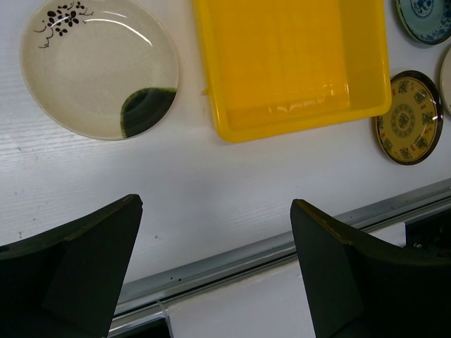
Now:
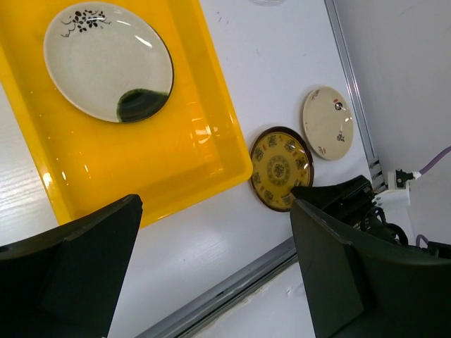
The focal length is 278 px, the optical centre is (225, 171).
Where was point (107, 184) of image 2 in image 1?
[244, 91]
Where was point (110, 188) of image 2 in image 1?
[245, 95]
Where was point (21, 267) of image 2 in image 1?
on the gripper
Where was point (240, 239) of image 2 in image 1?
[352, 181]
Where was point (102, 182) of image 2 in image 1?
[240, 87]
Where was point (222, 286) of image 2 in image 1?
hidden
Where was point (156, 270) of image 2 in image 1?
[271, 188]
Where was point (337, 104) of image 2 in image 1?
out of view
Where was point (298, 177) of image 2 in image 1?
[421, 133]
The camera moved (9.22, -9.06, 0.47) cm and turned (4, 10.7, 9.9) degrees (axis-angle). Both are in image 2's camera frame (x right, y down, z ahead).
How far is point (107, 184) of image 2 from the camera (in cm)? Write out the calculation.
Same point in image 1: (244, 91)
Lens distortion: small
Corrected for the turn = (244, 91) rotated by (-4, -10.7, -9.9) degrees = (180, 113)
Disparity in x = 180 - 107 = 73 px
Pixels from centre = 180 - 225 = -45 px
Depth = (focal length * move right - pixels from centre * move ahead) / disparity = (278 * 9.22 - (-45) * 0.47) / 73 = (2563.16 - (-21.15)) / 73 = 2584.31 / 73 = 35.4 cm
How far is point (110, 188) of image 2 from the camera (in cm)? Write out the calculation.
Same point in image 1: (245, 95)
Lens distortion: small
Corrected for the turn = (245, 95) rotated by (-4, -10.7, -9.9) degrees = (182, 117)
Disparity in x = 182 - 110 = 72 px
Pixels from centre = 182 - 225 = -43 px
Depth = (focal length * move right - pixels from centre * move ahead) / disparity = (278 * 9.22 - (-43) * 0.47) / 72 = (2563.16 - (-20.21)) / 72 = 2583.37 / 72 = 35.9 cm
